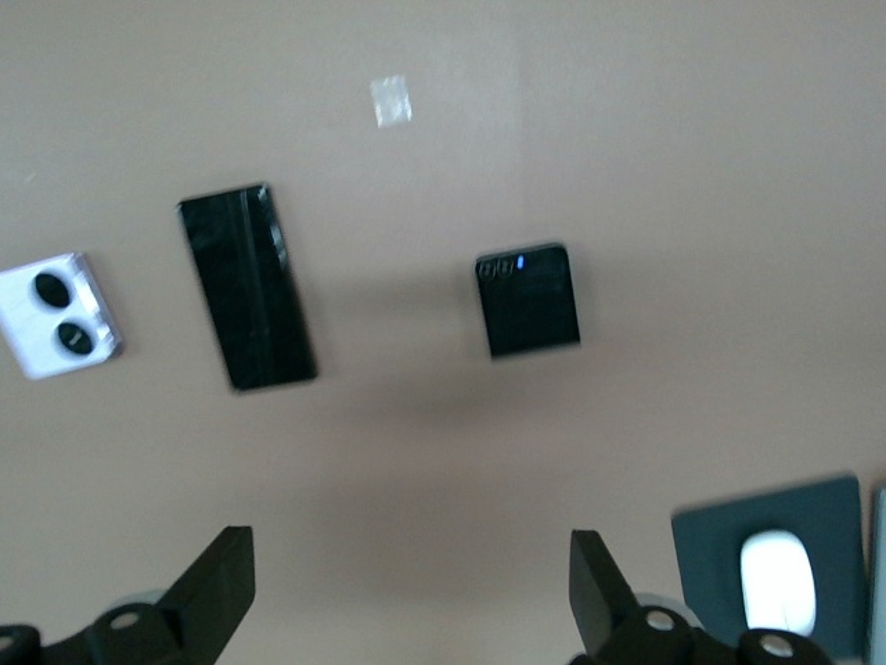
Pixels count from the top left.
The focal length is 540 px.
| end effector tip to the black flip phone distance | 0.274 metres |
